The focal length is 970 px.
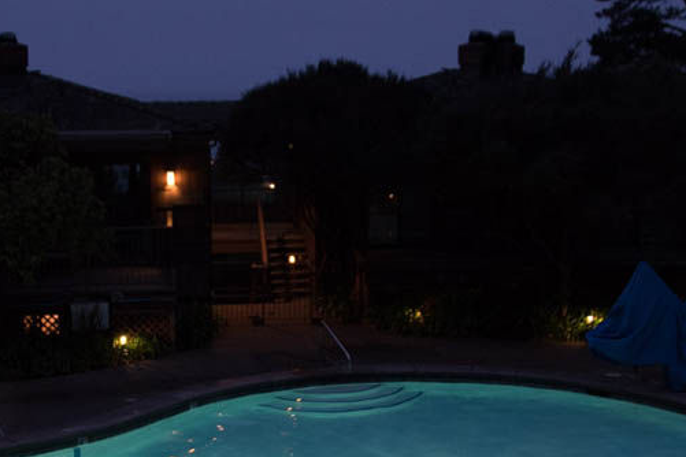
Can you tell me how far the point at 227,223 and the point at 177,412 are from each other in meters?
16.7

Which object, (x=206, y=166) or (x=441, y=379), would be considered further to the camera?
(x=206, y=166)

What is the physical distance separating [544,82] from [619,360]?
6230 mm

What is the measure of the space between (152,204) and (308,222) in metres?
4.20

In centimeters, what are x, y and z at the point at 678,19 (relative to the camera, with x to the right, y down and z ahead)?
(1408, -874, 4318)

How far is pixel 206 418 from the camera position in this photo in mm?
14991

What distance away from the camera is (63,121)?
858 inches

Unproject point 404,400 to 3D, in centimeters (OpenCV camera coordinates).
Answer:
(103, 291, 1630)

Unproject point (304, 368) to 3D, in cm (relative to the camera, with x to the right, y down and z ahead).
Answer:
(-68, 246, 1682)

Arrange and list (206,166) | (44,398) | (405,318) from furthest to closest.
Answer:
1. (206,166)
2. (405,318)
3. (44,398)

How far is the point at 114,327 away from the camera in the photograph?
18192mm

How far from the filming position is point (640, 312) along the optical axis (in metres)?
15.8

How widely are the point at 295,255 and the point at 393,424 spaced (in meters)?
9.79

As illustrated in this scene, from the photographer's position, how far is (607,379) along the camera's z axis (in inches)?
640

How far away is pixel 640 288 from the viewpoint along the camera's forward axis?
15.9 m

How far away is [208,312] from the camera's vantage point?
64.7 ft

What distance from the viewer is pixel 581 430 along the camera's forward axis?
15.0 meters

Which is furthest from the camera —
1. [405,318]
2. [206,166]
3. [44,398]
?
[206,166]

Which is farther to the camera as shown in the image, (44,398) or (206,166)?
(206,166)

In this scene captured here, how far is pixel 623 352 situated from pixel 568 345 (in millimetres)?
3191

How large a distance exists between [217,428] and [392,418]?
2.90 meters

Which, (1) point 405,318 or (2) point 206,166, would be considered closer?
(1) point 405,318

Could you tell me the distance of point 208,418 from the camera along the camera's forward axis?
49.2ft
